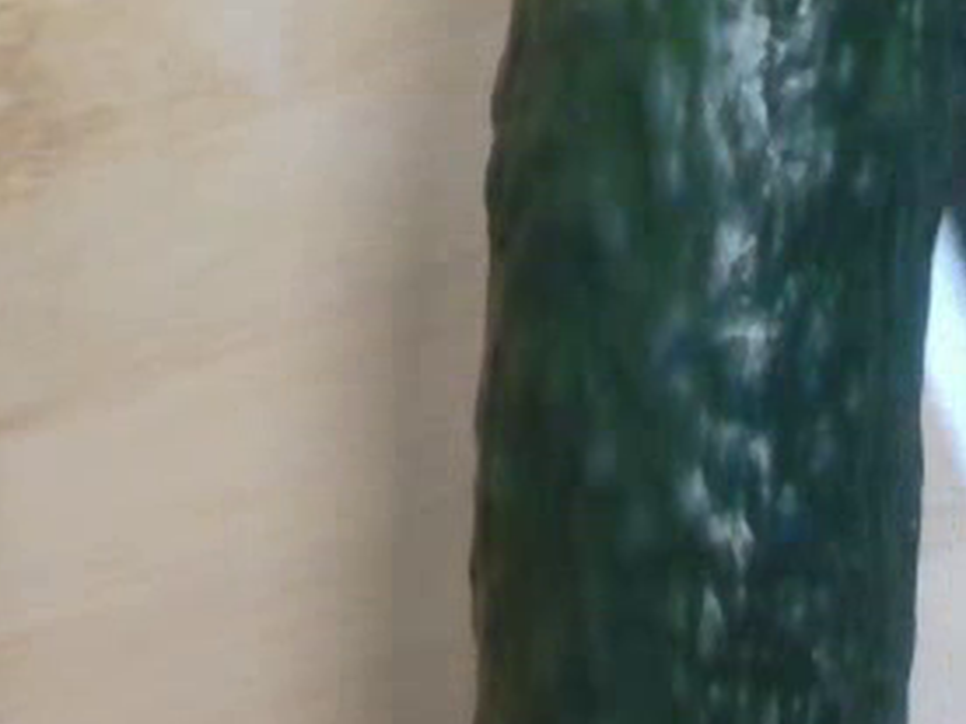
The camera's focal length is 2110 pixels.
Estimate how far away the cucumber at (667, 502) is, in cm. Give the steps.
Actual size ~ 3.1 cm
Edge pixels: (478, 488), (914, 522)
Size in pixels = sqrt((914 - 478)**2 + (522 - 488)**2) = 437 px
Distance from the camera = focal length * actual size / size in pixels = 2110 * 3.1 / 437 = 15.0 cm
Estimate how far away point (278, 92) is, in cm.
22.8
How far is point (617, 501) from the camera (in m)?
0.148
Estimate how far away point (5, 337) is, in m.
0.229
